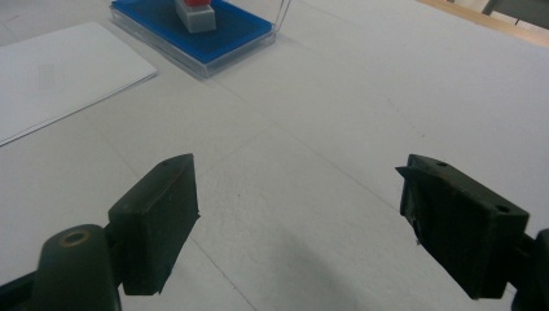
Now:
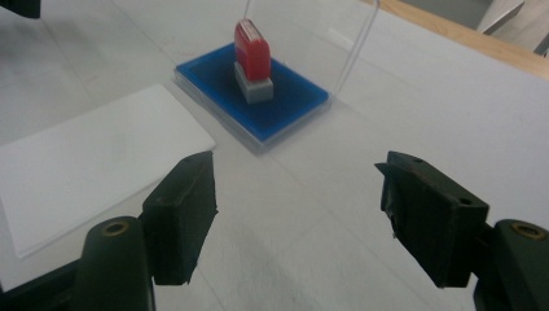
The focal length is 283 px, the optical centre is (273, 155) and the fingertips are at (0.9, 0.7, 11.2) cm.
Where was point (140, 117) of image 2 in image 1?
[72, 50]
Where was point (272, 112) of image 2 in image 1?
[215, 38]
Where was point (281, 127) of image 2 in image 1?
[224, 51]
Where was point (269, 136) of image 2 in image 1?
[213, 59]
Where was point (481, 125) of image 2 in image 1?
[415, 53]
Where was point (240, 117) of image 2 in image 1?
[181, 44]
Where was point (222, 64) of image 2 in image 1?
[162, 2]
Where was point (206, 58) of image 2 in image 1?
out of view
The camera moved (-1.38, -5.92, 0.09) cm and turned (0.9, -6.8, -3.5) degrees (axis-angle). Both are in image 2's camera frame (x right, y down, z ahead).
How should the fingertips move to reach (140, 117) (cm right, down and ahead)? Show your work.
Match in image 1: (72, 50)
Lens distortion: small
With the camera's turn undone = (72, 50) rotated by (-0.9, 6.8, 3.5) degrees = (126, 52)
Shift in y = 52 - 117 = -65 px
Pixels from centre = 52 - 155 = -103 px
Depth = (focal length * move down - pixels from centre * move ahead) / shift = (283 * (-5.92) - (-103) * 0.09) / (-65) = (-1675.36 - (-9.27)) / (-65) = -1666.09 / (-65) = 25.6 cm
Right of the camera = (x - centre x) * depth / focal length = (140 - 273) * 25.6 / 283 = -12.0 cm
Down from the camera = (y - centre y) * depth / focal length = (117 - 155) * 25.6 / 283 = -3.4 cm
Offset = (right, down, depth) - fingertips = (-12.0, -3.4, 25.6) - (0.9, 0.7, 11.2) = (-12.9, -4.1, 14.4) cm
If I closed now, would that point be between the fingertips? no
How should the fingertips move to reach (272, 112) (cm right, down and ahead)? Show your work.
Match in image 1: (215, 38)
Lens distortion: small
With the camera's turn undone = (215, 38) rotated by (-0.9, 6.8, 3.5) degrees = (256, 43)
Shift in y = 43 - 112 = -69 px
Pixels from centre = 43 - 155 = -112 px
Depth = (focal length * move down - pixels from centre * move ahead) / shift = (283 * (-5.92) - (-112) * 0.09) / (-69) = (-1675.36 - (-10.08)) / (-69) = -1665.28 / (-69) = 24.1 cm
Right of the camera = (x - centre x) * depth / focal length = (272 - 273) * 24.1 / 283 = -0.1 cm
Down from the camera = (y - centre y) * depth / focal length = (112 - 155) * 24.1 / 283 = -3.7 cm
Offset = (right, down, depth) - fingertips = (-0.1, -3.7, 24.1) - (0.9, 0.7, 11.2) = (-1.0, -4.4, 12.9) cm
If I closed now, would that point be between the fingertips? no
